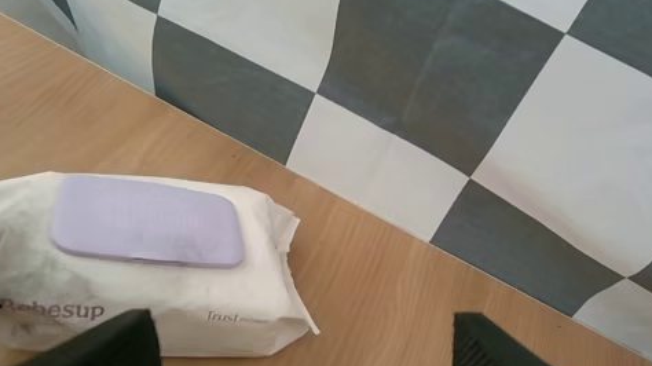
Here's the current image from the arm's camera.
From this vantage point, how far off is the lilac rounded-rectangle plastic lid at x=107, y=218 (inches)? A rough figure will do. It's roughly 12 in from the lens.
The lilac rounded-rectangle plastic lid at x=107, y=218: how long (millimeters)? About 108 mm.
